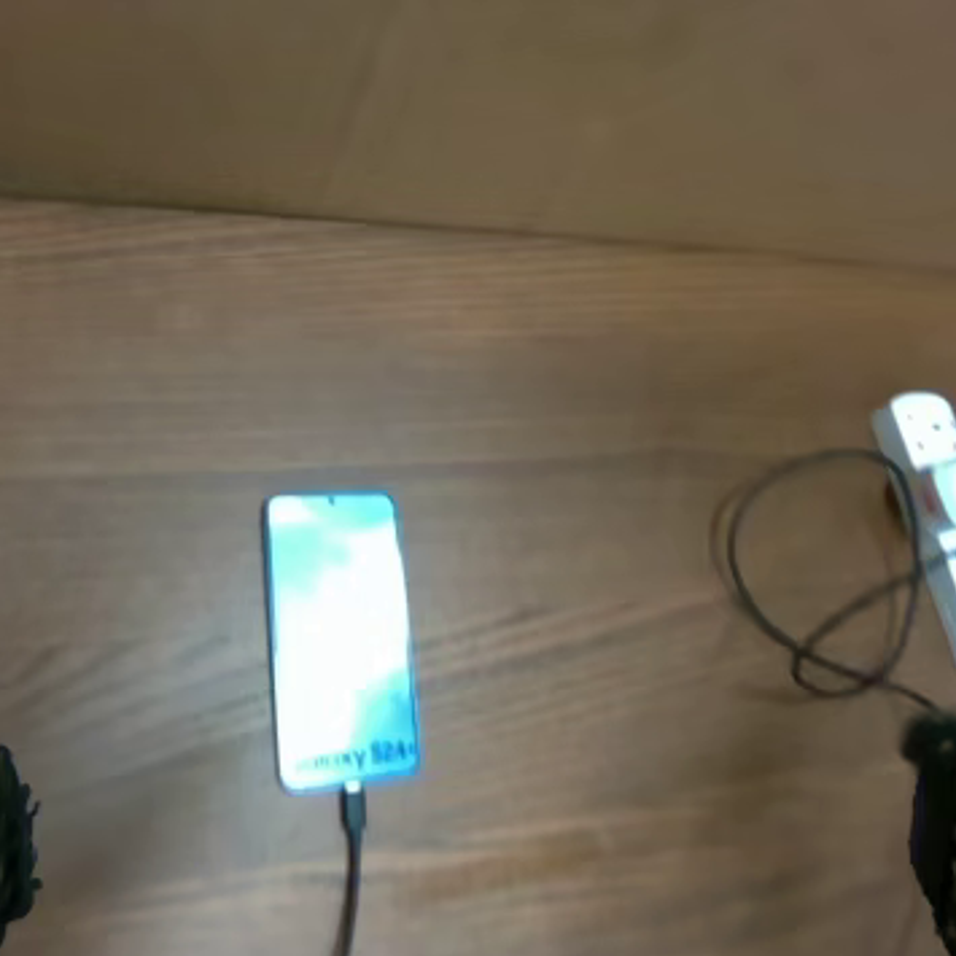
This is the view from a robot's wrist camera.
For the fingertips to be even with the phone near (335, 561), the arm must advance 13.8 inches.
The left/right displacement of the phone near (335, 561) relative to the tool tip is 2.6 inches to the left.
